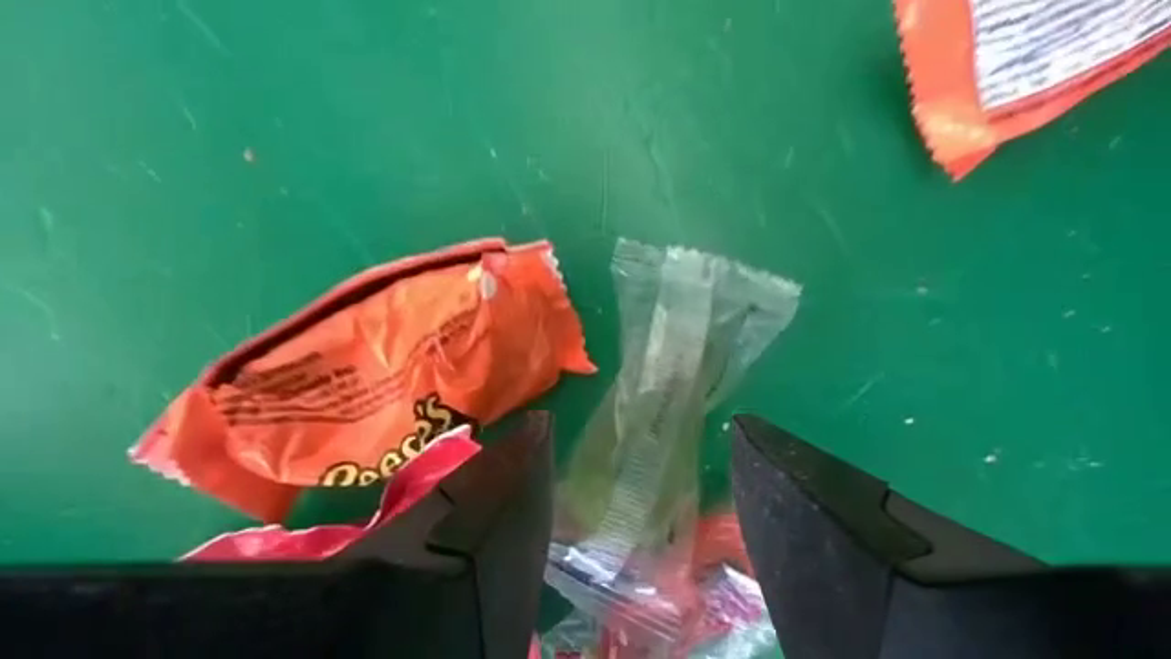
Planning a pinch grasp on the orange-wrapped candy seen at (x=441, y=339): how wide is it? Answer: Just about 3.6 centimetres.
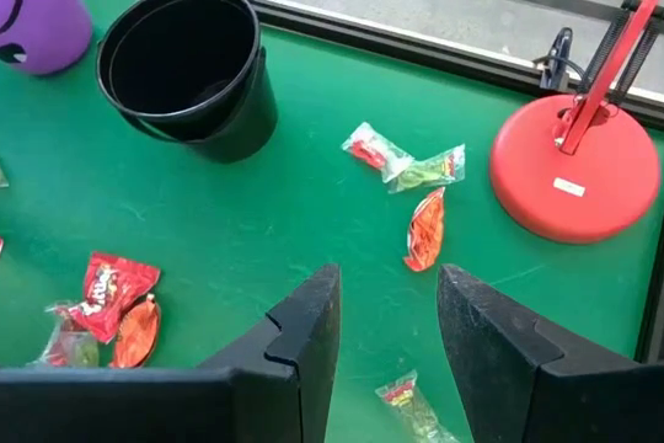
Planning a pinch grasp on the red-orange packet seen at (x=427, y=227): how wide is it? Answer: Just about 3.1 centimetres.
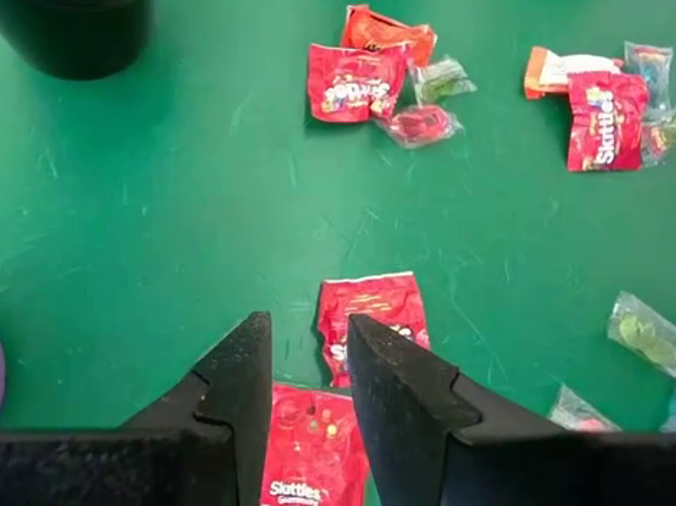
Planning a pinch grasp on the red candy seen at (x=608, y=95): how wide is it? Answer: Just about 5.6 centimetres.
